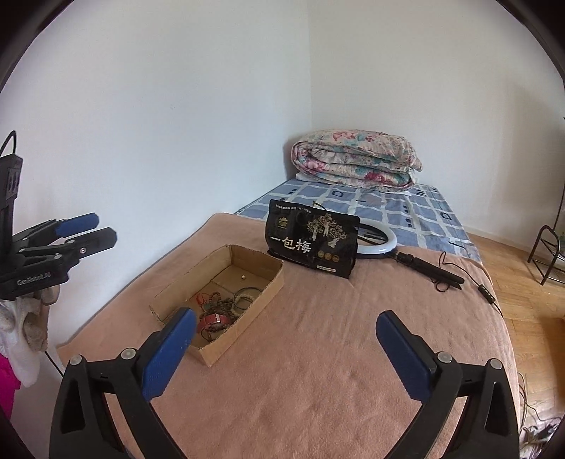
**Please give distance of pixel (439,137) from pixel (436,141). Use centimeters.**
approximately 4.4 cm

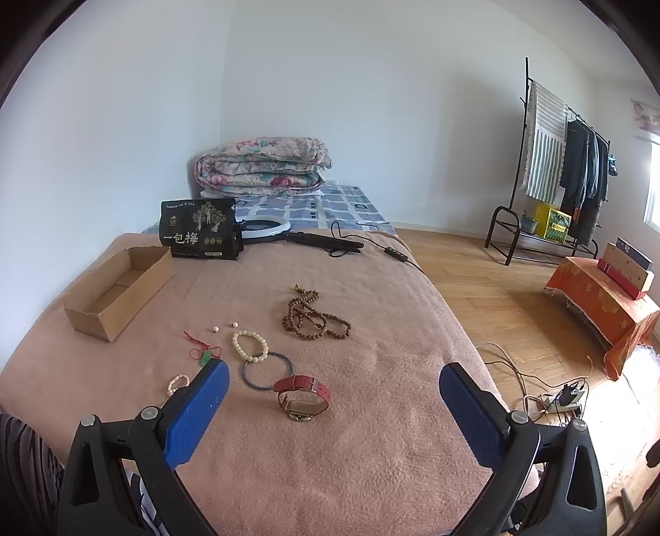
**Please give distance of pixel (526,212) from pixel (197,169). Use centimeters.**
approximately 230.6 cm

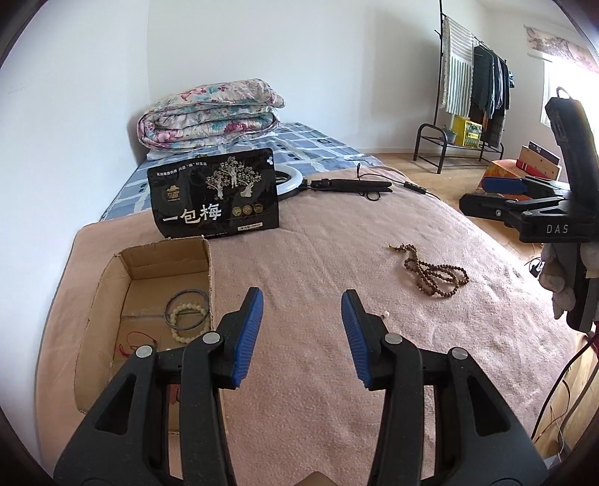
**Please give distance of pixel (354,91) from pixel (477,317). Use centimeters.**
approximately 184.6 cm

